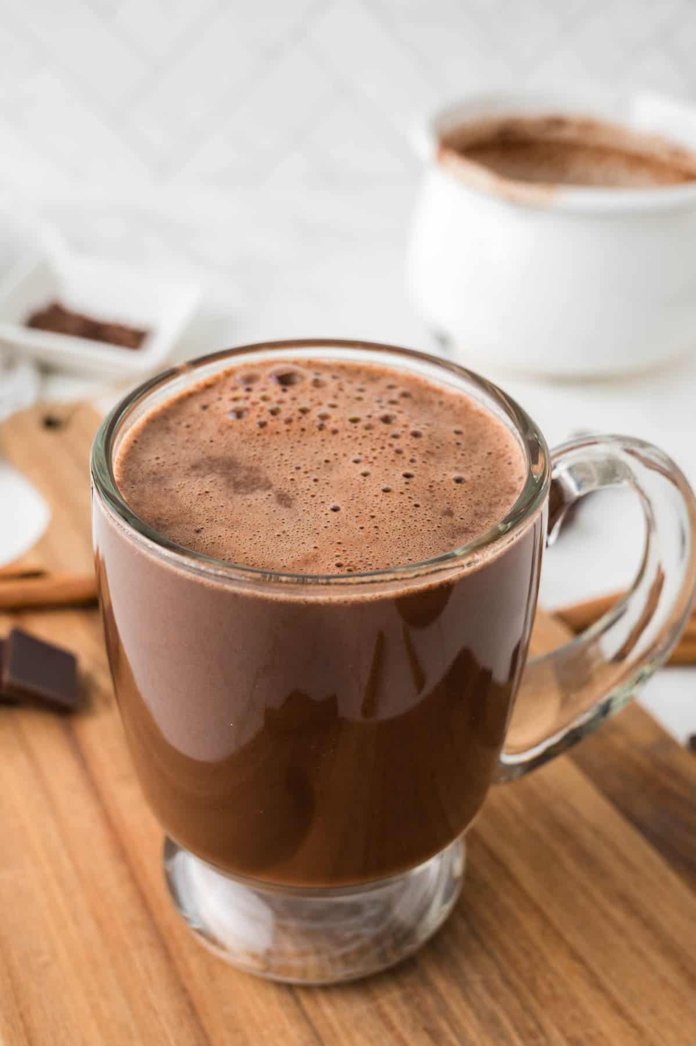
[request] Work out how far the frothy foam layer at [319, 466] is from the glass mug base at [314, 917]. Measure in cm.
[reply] 9.7cm
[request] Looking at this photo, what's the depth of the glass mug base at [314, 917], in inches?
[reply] 14.4in
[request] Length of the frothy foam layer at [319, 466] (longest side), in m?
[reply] 0.078m
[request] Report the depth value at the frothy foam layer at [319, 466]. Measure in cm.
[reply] 33.7cm
